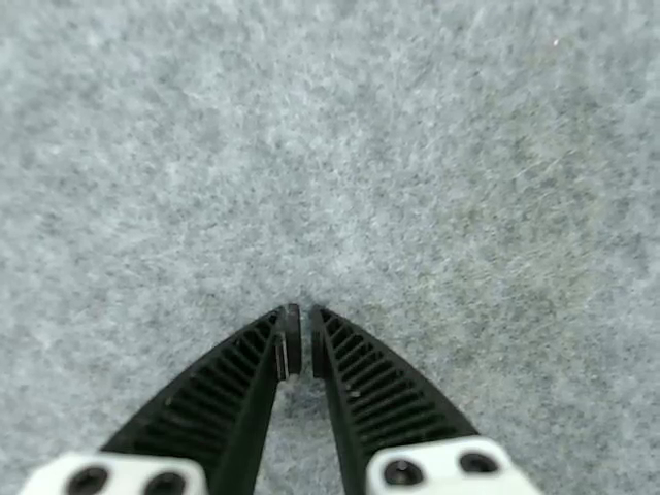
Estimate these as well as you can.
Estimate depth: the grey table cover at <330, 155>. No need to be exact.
About 0.12 meters.
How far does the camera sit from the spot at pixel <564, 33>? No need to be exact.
About 0.11 meters.
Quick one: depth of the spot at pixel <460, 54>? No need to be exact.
About 0.11 meters.
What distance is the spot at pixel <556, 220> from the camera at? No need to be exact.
About 0.13 meters.
